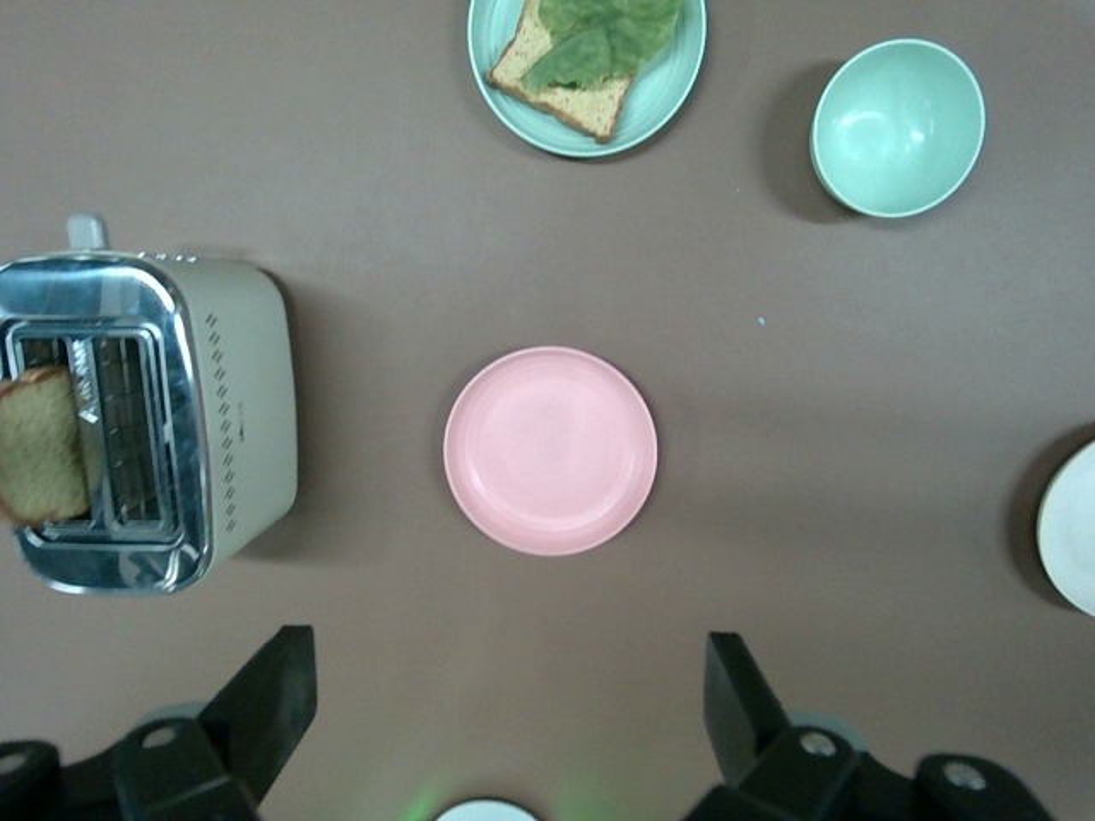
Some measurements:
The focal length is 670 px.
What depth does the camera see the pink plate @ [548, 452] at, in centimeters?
64.3
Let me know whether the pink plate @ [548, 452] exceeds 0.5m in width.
No
